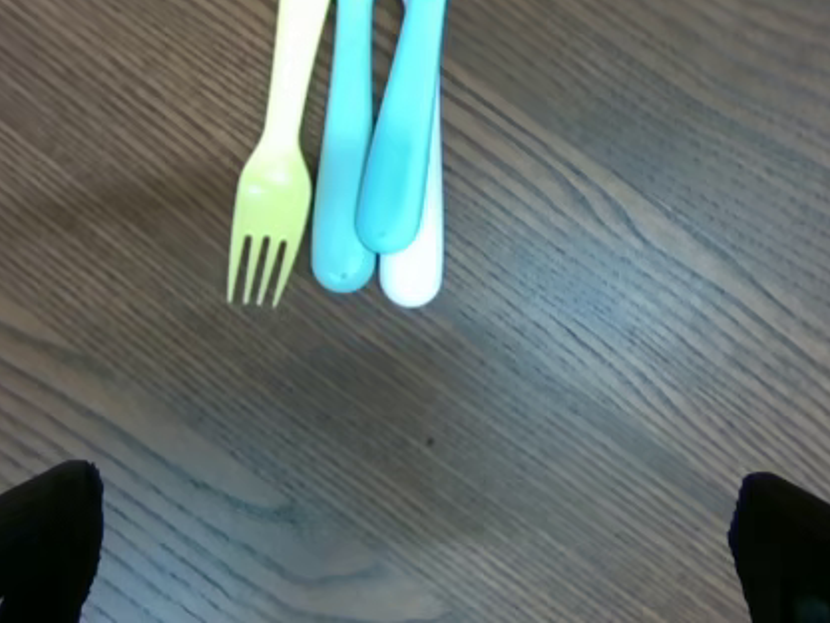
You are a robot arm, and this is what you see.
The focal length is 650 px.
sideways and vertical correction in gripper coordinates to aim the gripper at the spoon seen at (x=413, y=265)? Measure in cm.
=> Left: 0.3cm and down: 2.5cm
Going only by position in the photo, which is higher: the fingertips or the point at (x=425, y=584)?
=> The fingertips
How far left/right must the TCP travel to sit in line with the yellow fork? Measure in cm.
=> Left: 5.1cm
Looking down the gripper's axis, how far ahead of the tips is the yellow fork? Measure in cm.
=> 14.0cm
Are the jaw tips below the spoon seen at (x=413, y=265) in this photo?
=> Yep
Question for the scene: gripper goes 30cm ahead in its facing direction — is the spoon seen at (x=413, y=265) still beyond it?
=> Nope
